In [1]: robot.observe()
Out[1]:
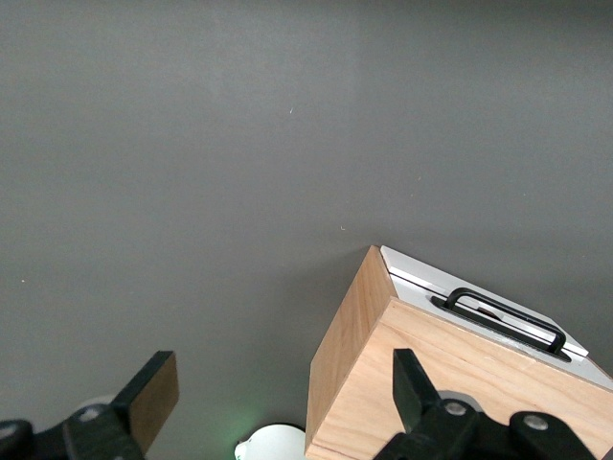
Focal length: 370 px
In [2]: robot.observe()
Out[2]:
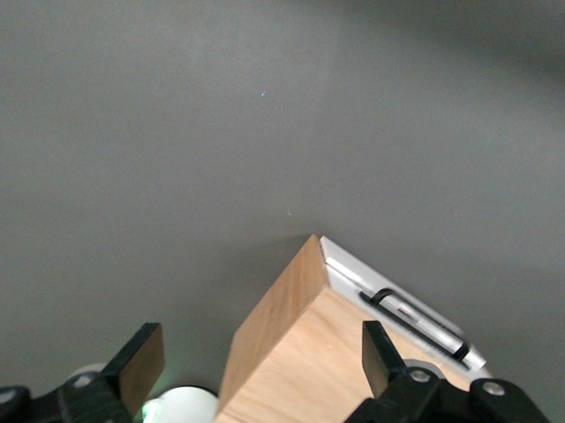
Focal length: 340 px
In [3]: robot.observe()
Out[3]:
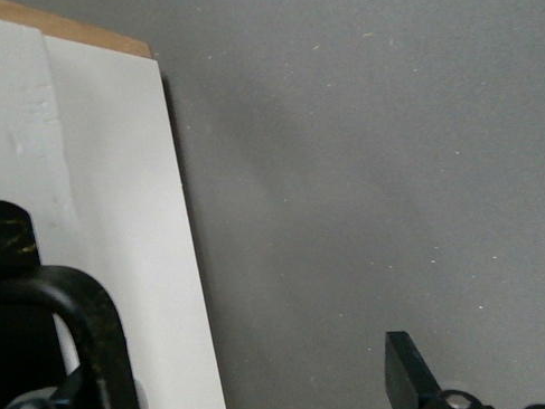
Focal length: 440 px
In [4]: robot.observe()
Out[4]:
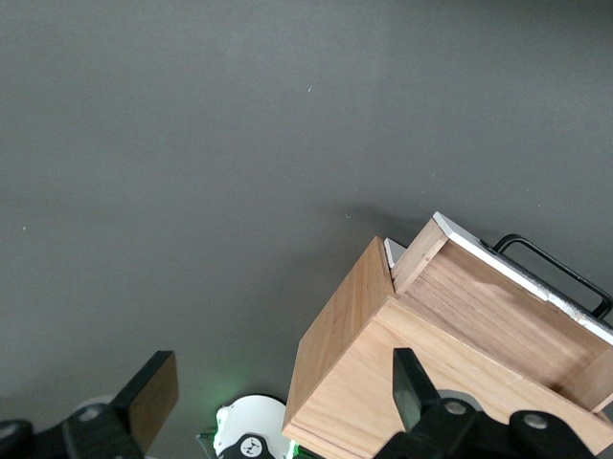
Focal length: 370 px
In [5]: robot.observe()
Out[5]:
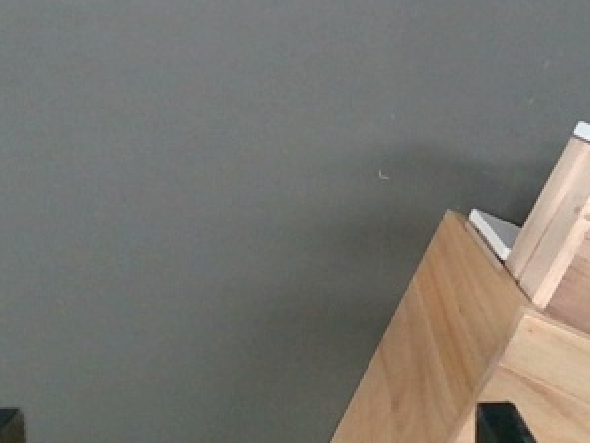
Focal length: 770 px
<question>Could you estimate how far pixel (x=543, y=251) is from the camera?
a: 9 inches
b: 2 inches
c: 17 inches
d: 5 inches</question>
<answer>c</answer>
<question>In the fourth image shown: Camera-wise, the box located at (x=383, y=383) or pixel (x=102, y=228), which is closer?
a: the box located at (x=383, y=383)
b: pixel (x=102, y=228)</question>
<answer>a</answer>
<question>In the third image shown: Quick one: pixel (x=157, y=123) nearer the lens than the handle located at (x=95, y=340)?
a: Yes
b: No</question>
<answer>b</answer>
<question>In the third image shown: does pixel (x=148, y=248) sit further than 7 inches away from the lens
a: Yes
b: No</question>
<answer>a</answer>
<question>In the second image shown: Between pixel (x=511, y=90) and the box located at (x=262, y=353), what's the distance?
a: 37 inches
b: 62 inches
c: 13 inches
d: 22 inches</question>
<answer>d</answer>
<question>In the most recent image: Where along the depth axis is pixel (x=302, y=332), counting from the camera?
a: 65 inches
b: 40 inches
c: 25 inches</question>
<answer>c</answer>
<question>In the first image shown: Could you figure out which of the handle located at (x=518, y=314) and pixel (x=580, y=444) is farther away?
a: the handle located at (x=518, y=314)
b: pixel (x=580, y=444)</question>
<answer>a</answer>
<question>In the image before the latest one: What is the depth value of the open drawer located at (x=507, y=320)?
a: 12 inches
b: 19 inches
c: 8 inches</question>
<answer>b</answer>
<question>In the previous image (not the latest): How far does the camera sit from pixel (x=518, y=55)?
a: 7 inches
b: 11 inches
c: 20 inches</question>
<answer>c</answer>
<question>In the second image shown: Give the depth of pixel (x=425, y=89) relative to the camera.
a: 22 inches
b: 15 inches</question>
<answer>a</answer>
